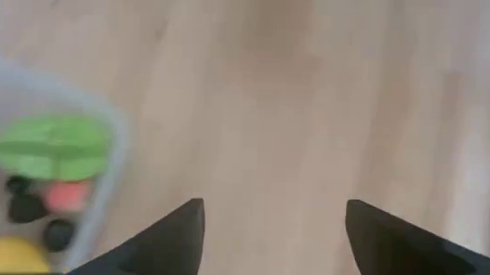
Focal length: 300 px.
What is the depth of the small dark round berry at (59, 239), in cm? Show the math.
Physical size ≈ 2.4 cm
Endpoints: (59, 219), (59, 251)
Size in the image = 251 - 219 = 32 px
Distance = focal length × physical size / size in the image = 300 × 2.4 / 32 = 22.5 cm
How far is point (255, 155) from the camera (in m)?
0.297
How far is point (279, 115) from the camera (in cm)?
30.8
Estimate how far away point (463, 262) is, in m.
0.064
